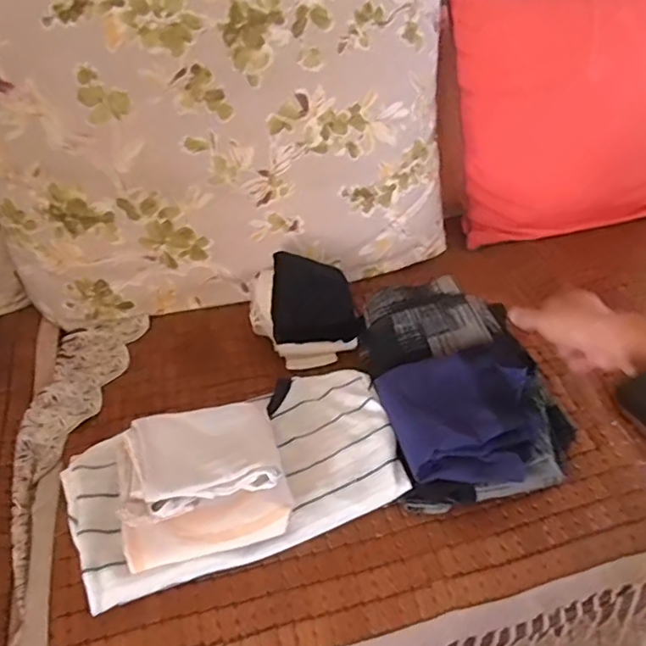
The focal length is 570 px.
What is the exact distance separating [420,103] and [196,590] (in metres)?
0.74

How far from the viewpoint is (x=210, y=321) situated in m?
0.86

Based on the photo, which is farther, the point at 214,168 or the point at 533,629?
the point at 214,168

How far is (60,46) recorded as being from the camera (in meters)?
0.70

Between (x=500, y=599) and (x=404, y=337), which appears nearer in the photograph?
(x=500, y=599)

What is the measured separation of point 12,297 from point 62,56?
0.39 m

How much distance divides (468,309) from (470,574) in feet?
1.04

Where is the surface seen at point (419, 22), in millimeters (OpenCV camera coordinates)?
(141, -440, 835)

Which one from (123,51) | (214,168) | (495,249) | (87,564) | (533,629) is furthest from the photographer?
(495,249)

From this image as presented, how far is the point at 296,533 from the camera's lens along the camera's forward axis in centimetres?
58.3

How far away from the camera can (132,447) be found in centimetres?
59.5

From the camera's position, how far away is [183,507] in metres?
0.57

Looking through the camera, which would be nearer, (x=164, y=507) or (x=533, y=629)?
(x=164, y=507)

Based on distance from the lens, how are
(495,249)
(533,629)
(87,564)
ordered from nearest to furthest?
1. (87,564)
2. (533,629)
3. (495,249)

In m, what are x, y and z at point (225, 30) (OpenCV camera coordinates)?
(-0.126, -0.377, 0.734)

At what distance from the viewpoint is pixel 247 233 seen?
0.86 meters

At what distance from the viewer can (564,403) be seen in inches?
28.58

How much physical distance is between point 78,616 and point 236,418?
238 millimetres

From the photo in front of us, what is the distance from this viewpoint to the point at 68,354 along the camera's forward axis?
2.718 feet

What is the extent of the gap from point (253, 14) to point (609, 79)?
27.08 inches

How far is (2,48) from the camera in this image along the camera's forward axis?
2.247 feet

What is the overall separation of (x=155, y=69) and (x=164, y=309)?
342mm

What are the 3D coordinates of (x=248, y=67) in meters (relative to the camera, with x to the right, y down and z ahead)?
(-0.099, -0.342, 0.764)
